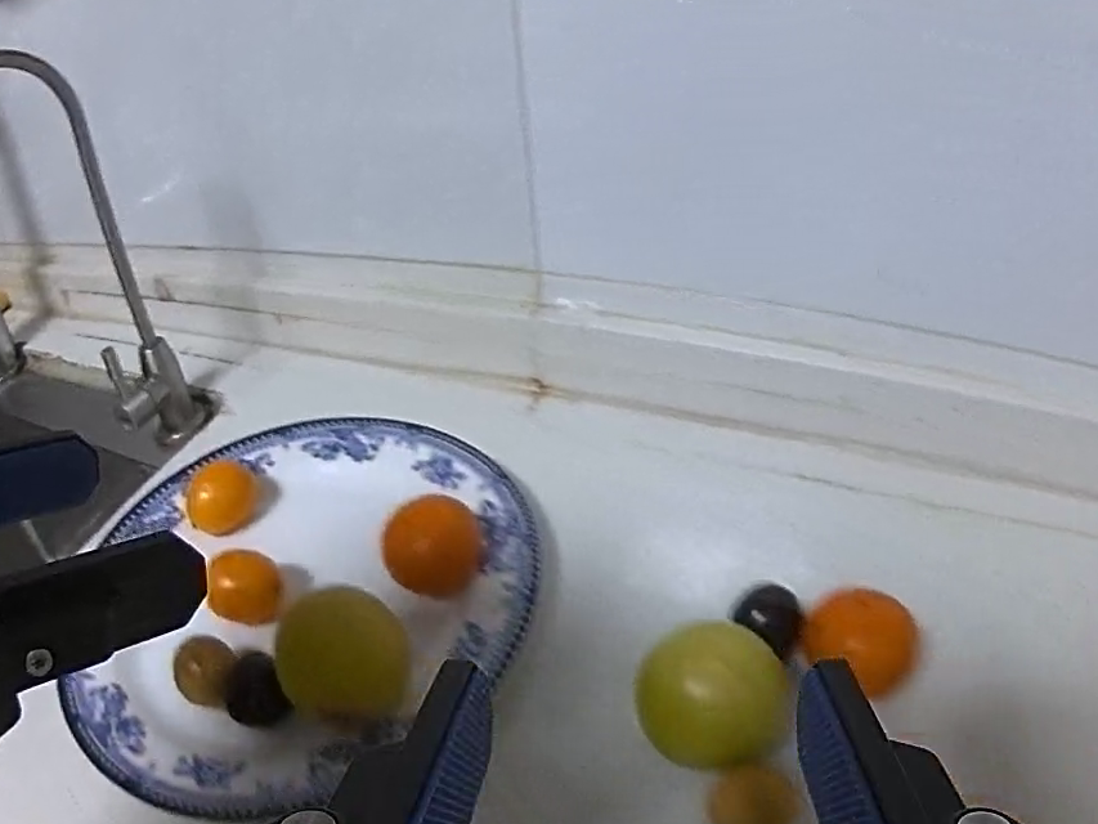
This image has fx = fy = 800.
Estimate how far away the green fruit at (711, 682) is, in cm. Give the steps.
Real size ~ 4.6 cm
Opposite edges: (708, 622), (716, 768)
Apparent size = sqrt((716 - 708)**2 + (768 - 622)**2) = 146 px
Distance from the camera = focal length * real size / apparent size = 800 * 4.6 / 146 = 25.2 cm
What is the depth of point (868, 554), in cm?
32.7
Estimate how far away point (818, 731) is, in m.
0.106
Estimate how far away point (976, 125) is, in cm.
28.0
